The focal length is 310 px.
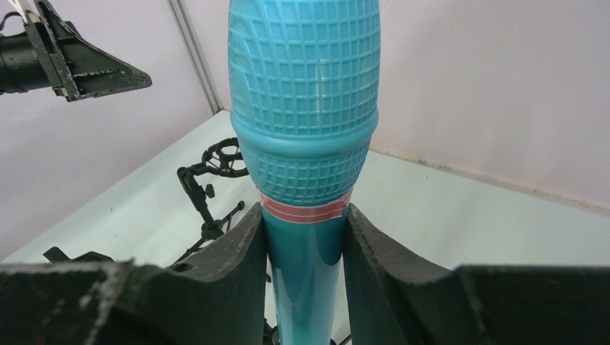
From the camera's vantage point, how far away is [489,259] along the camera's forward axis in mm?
475

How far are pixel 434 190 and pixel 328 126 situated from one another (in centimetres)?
57.0

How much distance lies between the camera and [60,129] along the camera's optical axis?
694mm

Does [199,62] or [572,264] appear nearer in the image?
[572,264]

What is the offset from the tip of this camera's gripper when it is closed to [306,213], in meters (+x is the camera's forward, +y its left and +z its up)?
(-0.048, 0.000, 0.004)

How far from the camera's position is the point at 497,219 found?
0.523 m

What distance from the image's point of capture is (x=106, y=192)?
753mm

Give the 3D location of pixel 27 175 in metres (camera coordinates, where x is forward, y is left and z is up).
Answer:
(0.671, 0.613, -0.004)

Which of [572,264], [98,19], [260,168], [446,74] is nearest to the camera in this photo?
[260,168]

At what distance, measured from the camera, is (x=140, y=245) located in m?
0.605

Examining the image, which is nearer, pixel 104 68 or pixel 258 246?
pixel 258 246

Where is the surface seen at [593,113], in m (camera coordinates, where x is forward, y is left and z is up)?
(0.452, -0.422, 0.090)

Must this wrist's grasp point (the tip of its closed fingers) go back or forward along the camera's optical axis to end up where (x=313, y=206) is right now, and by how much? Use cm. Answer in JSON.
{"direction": "back", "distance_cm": 5.0}

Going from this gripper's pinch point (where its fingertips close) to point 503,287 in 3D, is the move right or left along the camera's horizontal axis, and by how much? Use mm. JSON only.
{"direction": "right", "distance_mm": 21}

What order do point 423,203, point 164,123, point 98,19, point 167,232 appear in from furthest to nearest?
1. point 164,123
2. point 98,19
3. point 167,232
4. point 423,203

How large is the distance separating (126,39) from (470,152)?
0.826 m

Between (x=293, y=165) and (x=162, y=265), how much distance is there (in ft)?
1.853

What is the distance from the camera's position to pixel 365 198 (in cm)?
60.8

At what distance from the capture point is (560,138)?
19.61 inches

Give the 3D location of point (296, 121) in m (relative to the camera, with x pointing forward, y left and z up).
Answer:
(0.077, 0.003, 0.013)

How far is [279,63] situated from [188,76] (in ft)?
3.109

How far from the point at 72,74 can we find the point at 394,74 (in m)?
0.505

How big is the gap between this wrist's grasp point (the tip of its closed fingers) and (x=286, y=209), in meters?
0.050

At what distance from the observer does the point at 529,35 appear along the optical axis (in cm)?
43.8

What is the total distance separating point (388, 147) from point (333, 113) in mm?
665

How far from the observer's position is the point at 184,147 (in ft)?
2.781

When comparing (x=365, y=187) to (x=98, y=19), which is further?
(x=98, y=19)
